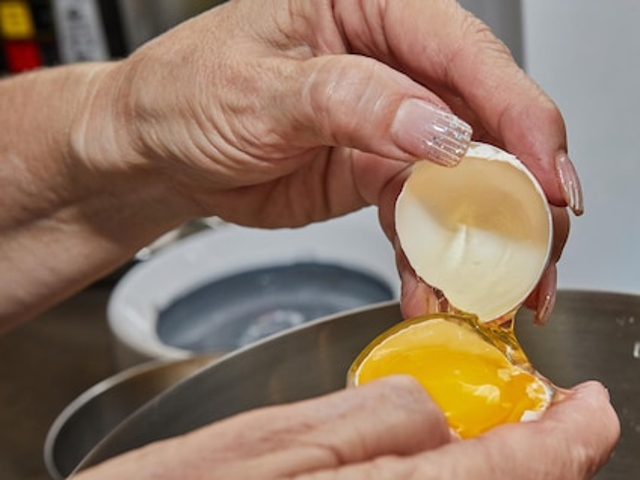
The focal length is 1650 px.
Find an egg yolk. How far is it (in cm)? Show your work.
Pixel: (458, 370)
Endpoints: (375, 341), (547, 402)
Apparent span = √((547 - 375)² + (402 - 341)²) = 182 px
True span ≈ 4.5 cm
Depth = focal length × true span / apparent span = 1650 × 4.5 / 182 = 40.8 cm
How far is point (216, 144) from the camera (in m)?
0.489
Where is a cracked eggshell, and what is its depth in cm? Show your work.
Pixel: (476, 230)
Endpoints: (446, 166), (513, 310)
Apparent span = √((513 - 446)² + (310 - 166)²) = 159 px
True span ≈ 4.3 cm
Depth = focal length × true span / apparent span = 1650 × 4.3 / 159 = 44.6 cm
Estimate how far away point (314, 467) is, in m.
0.346
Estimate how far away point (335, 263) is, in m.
0.748
